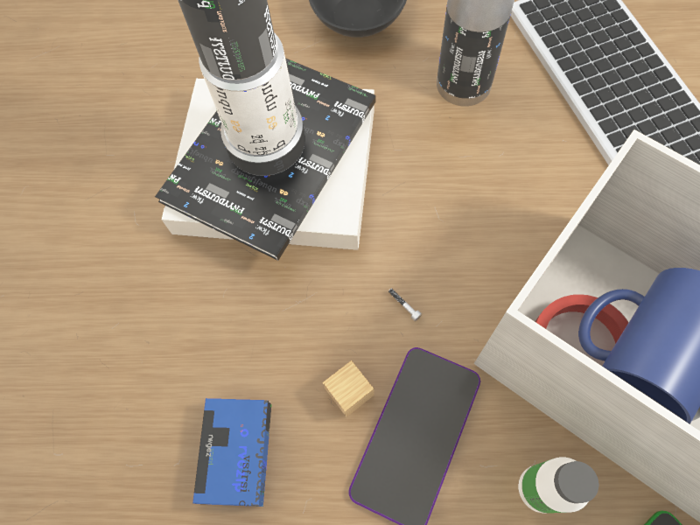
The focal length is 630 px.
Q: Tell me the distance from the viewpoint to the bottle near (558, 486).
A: About 19 inches
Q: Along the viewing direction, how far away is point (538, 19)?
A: About 30 inches
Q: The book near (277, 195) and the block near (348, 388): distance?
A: About 8 inches
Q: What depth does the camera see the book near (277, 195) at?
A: About 26 inches
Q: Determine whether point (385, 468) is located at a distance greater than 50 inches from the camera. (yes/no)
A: No
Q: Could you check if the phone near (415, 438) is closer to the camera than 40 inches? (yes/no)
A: Yes
